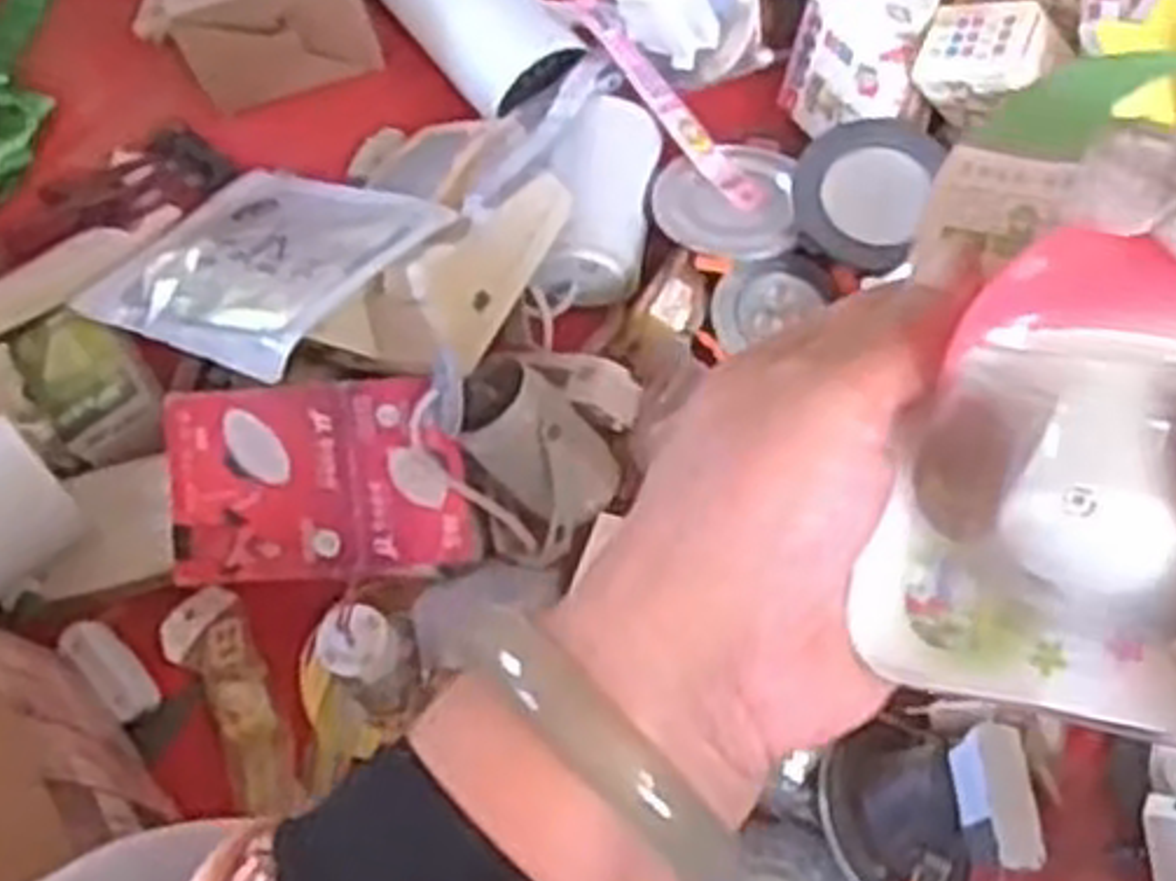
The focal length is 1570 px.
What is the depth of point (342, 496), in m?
0.819
